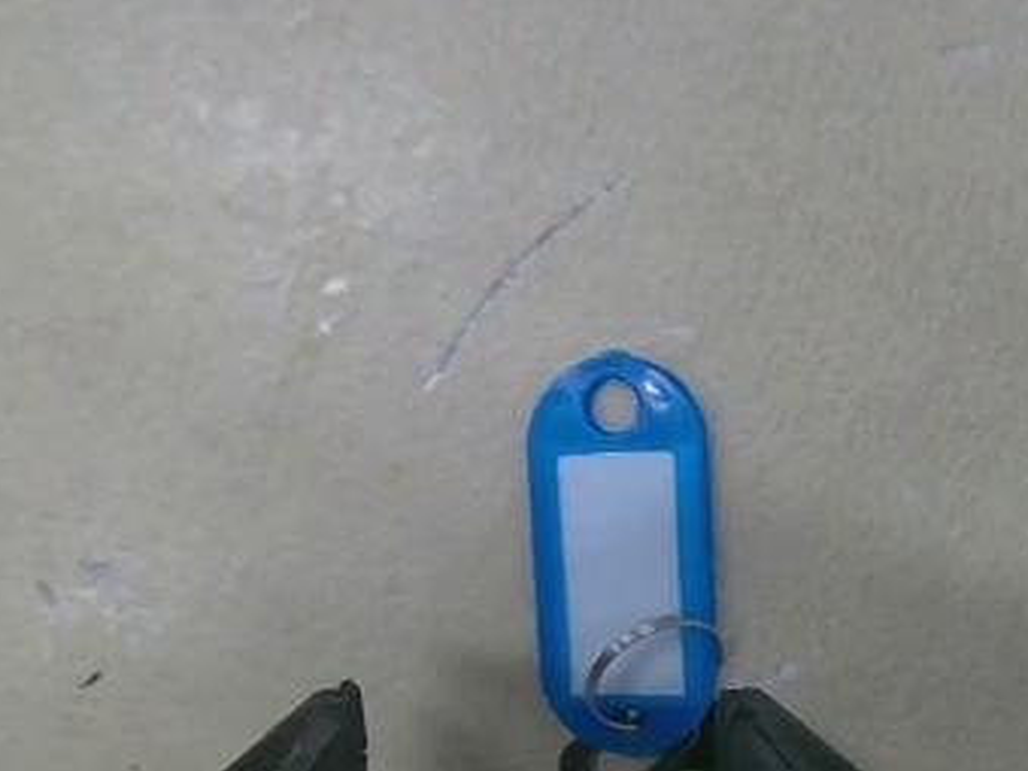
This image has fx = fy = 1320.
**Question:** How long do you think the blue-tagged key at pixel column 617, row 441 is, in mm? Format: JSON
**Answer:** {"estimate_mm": 49}

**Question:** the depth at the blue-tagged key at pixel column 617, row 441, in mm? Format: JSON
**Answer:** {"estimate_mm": 160}

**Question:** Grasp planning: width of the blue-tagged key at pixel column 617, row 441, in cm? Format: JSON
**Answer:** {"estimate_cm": 2.2}

